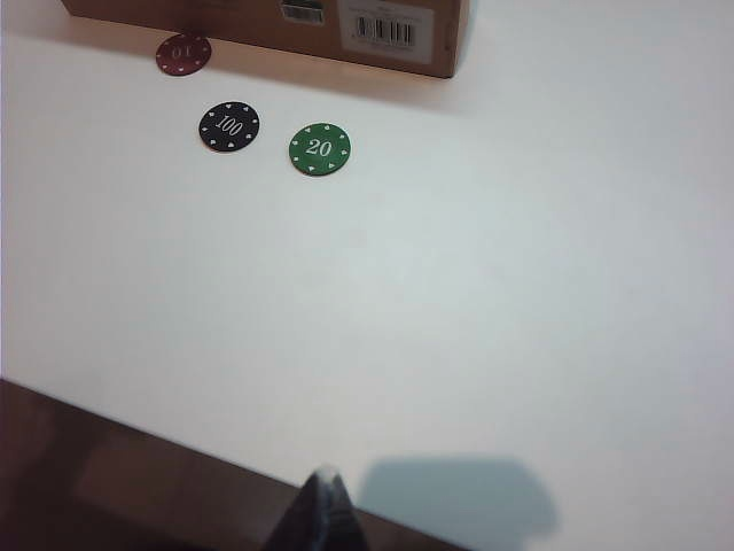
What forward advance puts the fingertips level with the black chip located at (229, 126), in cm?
27.2 cm
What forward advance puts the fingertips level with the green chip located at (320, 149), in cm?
25.4 cm
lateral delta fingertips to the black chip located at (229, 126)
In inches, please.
3.5 in left
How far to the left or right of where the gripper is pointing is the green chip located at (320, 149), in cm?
2.9 cm left
